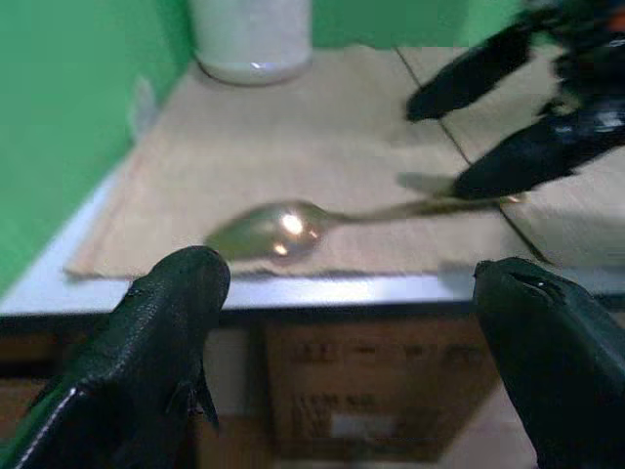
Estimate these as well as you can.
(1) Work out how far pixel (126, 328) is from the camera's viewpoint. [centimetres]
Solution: I'd say 6.3 centimetres.
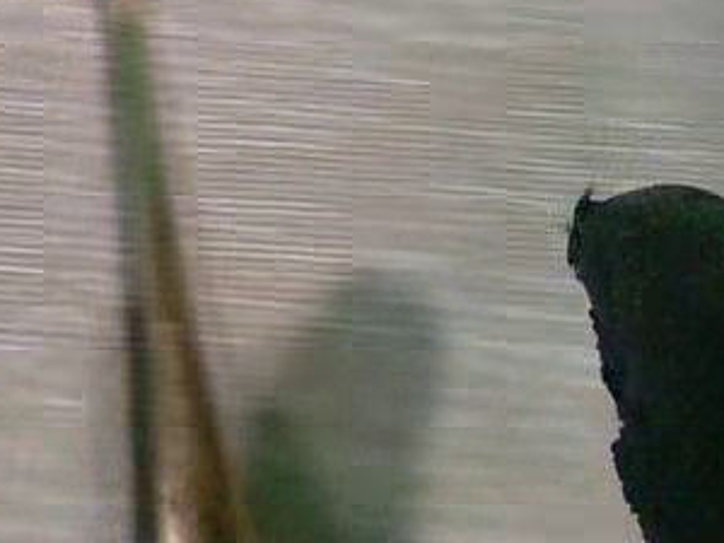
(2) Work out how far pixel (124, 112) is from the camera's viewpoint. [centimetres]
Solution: I'd say 14.0 centimetres.
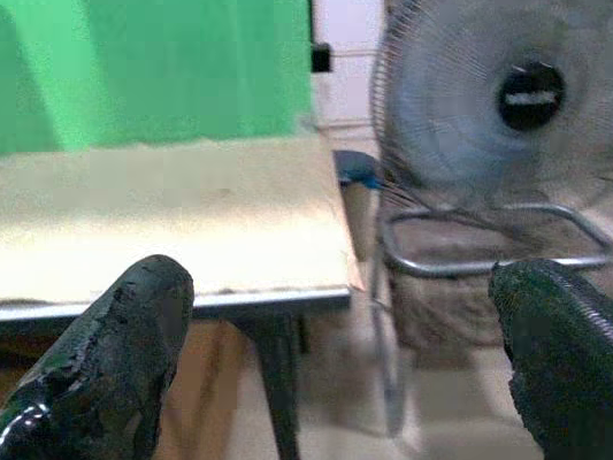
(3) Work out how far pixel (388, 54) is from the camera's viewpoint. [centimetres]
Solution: I'd say 71.0 centimetres.
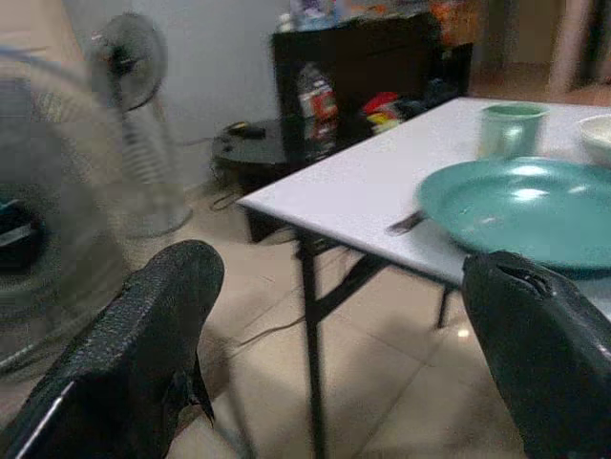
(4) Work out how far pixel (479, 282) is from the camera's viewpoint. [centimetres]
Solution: I'd say 9.0 centimetres.
